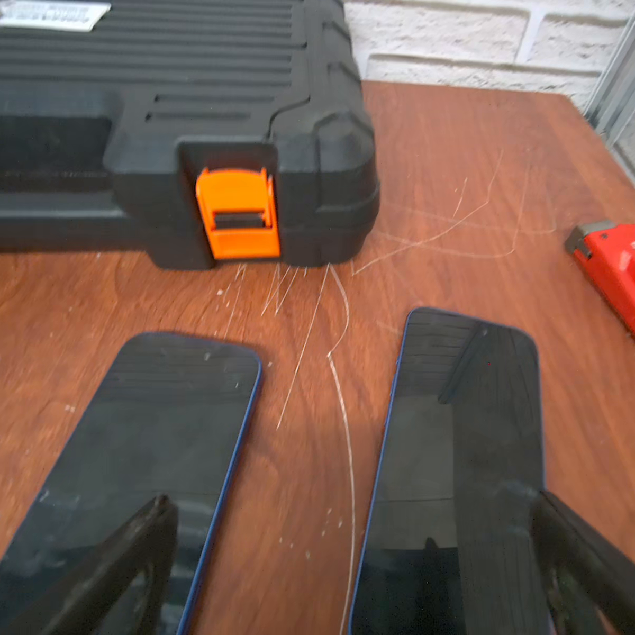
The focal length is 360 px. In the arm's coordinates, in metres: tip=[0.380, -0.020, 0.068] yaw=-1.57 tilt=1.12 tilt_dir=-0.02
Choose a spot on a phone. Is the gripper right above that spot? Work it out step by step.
Phone: at (102, 563)
Spot straight below the gripper: (351, 542)
Gap right in the picture ≈ -0.045 m
Gap up in the picture ≈ -0.013 m
Picture right, in the arm's axes = (cos(yaw), sin(yaw)) = (cos(-1.57), sin(-1.57)) = (0.001, -1.000)
Picture up, in the arm's axes = (-sin(yaw), cos(yaw)) = (1.000, 0.001)
Move = gap right × picture right + gap up × picture up = -0.045 × (0.001, -1.000) + (-0.013) × (1.000, 0.001) = (-0.013, 0.045) m
Target = tip + move = (0.380, -0.020) + (-0.013, 0.045) = (0.367, 0.025) m
Distance to move = √((-0.013)² + 0.045²) = 0.047 m
Lined up (within 0.02 m)? 0.047 ≥ 0.02, so no
